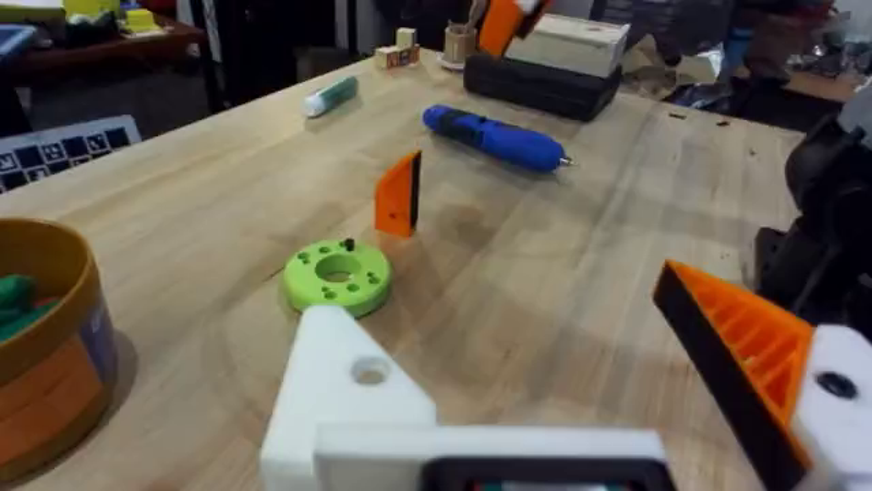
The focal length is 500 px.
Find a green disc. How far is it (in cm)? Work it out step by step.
Location: (337, 272)
Opposite edges: (285, 270), (391, 282)
Size in the image = sqrt((391 - 285)^2 + (282 - 270)^2) = 107 px
Real size ≈ 8.8 cm
Distance = focal length * real size / size in the image = 500 * 8.8 / 107 = 41.1 cm
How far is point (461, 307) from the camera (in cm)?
41.9
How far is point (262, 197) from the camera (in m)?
0.539
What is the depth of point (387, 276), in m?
0.414
